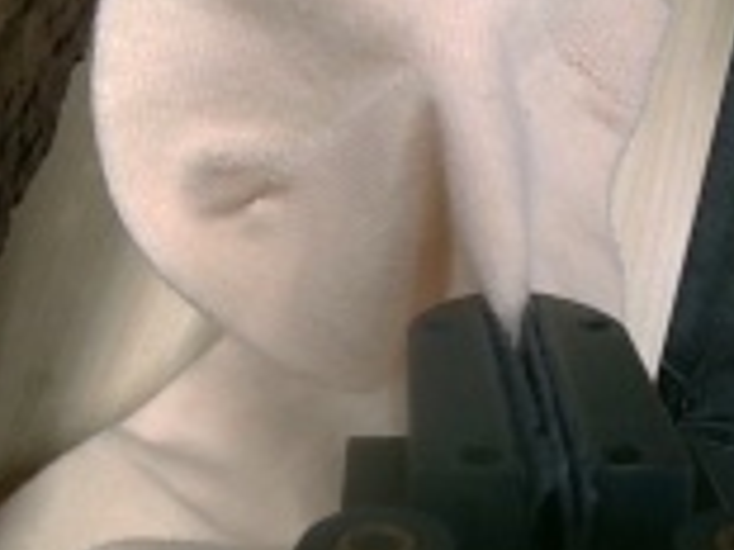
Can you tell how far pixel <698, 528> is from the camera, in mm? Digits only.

72

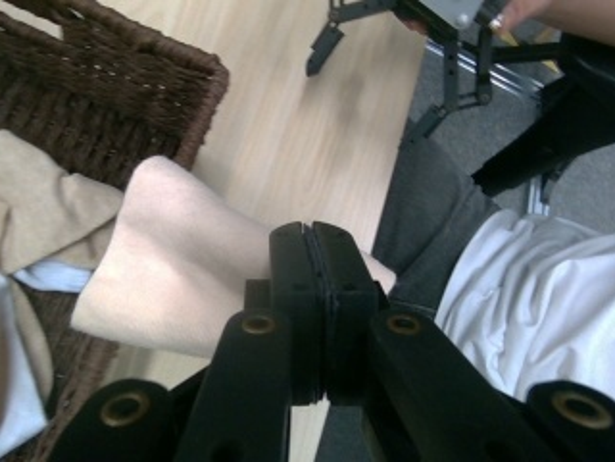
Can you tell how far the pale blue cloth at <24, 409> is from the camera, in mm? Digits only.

227

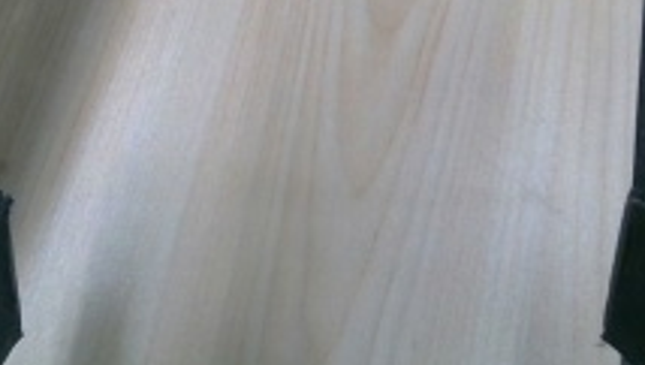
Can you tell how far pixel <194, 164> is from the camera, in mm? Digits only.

147

